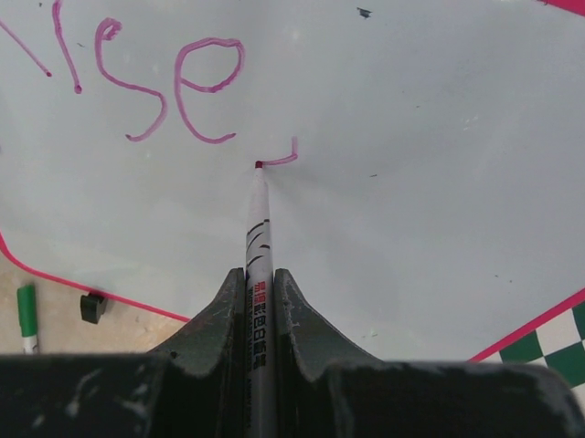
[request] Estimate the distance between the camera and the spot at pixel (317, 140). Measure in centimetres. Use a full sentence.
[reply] Along the camera's viewing axis, the spot at pixel (317, 140) is 16.8cm out.
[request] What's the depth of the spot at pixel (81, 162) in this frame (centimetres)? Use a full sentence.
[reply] The z-distance from the camera to the spot at pixel (81, 162) is 20.2cm.
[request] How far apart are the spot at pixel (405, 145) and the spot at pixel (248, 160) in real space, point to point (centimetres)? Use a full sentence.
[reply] The estimated distance from the spot at pixel (248, 160) to the spot at pixel (405, 145) is 6.9cm.
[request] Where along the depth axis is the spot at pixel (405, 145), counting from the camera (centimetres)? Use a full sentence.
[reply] The camera sees the spot at pixel (405, 145) at a depth of 16.3cm.
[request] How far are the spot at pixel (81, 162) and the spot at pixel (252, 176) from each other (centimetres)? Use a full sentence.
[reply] The direct distance between the spot at pixel (81, 162) and the spot at pixel (252, 176) works out to 9.3cm.
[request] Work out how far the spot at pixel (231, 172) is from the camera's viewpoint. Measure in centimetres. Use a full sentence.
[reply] The range from the camera to the spot at pixel (231, 172) is 18.9cm.
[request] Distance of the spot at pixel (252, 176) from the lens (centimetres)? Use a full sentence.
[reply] The z-distance from the camera to the spot at pixel (252, 176) is 18.8cm.
